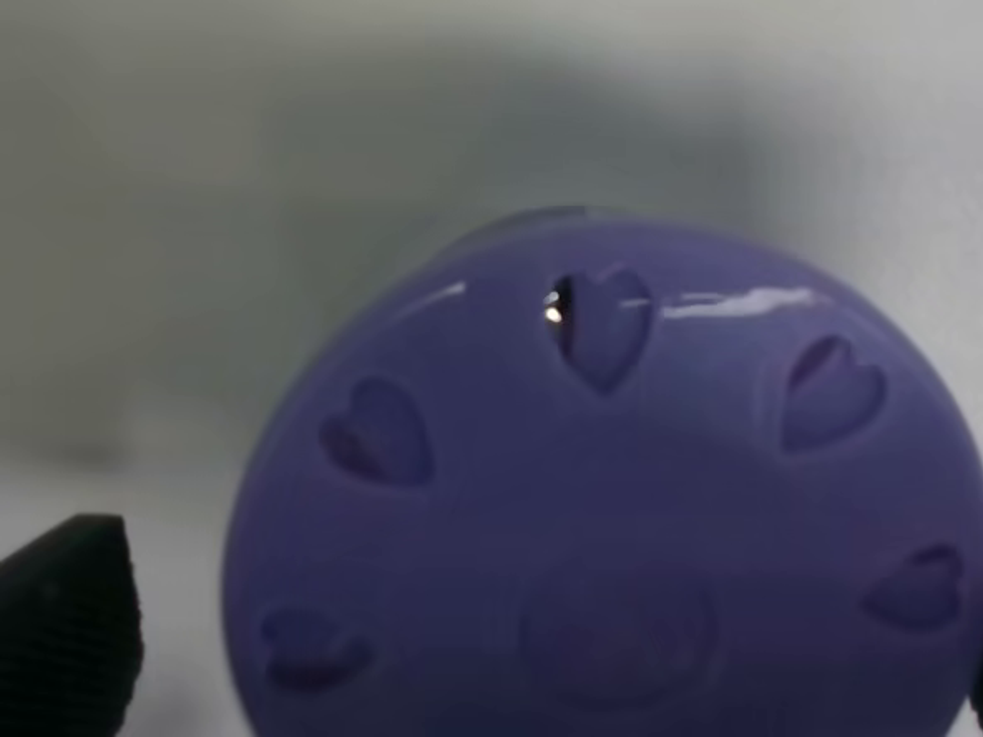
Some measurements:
How far off is the purple lid at pixel x=615, y=505 from the hand's fingertips? (Unit: cm) Tell me briefly.
Answer: Around 3.4 centimeters, I'd say.
